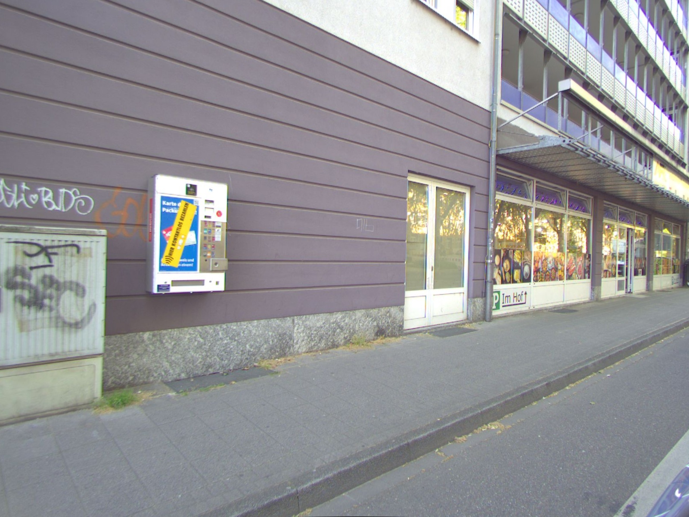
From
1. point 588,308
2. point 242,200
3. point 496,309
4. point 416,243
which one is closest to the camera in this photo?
point 242,200

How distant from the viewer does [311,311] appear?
5.32 m

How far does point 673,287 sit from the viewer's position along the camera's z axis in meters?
18.1

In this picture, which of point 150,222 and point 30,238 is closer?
point 30,238

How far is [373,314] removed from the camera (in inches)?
239

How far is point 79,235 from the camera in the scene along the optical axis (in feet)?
11.1

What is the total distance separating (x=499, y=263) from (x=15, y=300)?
7780 millimetres

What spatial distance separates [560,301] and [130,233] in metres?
10.2

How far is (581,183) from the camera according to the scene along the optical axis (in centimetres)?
1130

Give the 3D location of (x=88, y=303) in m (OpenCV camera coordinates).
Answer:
(-2.02, 0.34, 3.45)

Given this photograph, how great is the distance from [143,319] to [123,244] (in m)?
0.69

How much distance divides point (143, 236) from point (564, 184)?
10235mm

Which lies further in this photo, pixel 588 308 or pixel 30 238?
pixel 588 308

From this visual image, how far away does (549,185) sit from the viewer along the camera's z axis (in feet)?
35.2

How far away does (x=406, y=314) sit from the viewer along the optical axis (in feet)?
22.2

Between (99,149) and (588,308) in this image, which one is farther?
(588,308)

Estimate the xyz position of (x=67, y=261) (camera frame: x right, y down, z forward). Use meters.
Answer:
(-2.12, 0.02, 3.34)

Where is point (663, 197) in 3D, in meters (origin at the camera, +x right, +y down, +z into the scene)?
(10.52, -1.93, 13.76)

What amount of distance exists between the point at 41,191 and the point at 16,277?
2.43ft

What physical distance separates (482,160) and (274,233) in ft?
15.6

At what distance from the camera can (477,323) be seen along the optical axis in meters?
7.58

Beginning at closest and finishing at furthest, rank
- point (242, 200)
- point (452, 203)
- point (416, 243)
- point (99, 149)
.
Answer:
1. point (99, 149)
2. point (242, 200)
3. point (416, 243)
4. point (452, 203)

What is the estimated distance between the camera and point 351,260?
5.79 m
